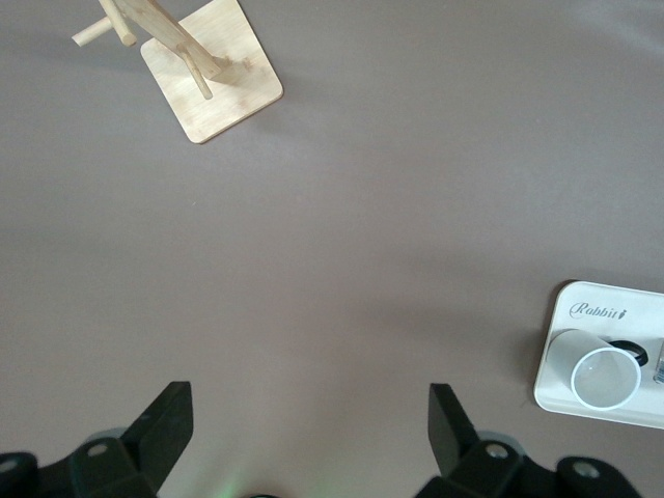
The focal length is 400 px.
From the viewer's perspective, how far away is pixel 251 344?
0.662 meters

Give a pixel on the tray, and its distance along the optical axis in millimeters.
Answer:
(603, 312), 630 millimeters

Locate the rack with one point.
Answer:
(212, 78)

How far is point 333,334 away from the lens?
654mm

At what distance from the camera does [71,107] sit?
61.1 cm

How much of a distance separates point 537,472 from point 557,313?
0.609 m

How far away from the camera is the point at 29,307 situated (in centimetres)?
66.3

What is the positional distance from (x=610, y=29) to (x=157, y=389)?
2.930 ft

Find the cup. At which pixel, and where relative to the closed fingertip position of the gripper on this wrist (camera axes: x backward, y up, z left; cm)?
(605, 376), offset (-43.8, -12.3, -41.9)

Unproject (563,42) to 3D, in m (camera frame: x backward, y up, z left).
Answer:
(-0.573, 0.304, -0.329)

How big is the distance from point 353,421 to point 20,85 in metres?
0.746

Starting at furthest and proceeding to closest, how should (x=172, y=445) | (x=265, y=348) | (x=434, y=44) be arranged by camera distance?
(x=265, y=348)
(x=434, y=44)
(x=172, y=445)

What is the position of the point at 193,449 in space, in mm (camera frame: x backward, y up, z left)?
(-696, -342, 247)

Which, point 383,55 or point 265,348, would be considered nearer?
point 383,55

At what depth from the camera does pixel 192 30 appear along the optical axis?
0.582m

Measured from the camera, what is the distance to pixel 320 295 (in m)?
0.644

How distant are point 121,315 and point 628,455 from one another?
2.880 feet

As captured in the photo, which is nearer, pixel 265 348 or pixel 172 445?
pixel 172 445

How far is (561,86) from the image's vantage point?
583 mm

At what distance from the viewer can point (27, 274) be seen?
654 mm
